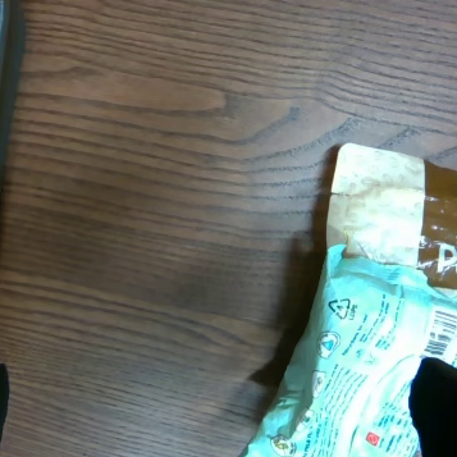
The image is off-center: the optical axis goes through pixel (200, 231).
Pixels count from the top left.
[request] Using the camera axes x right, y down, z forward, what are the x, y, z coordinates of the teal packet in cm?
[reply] [8.0, 3.9, 18.0]
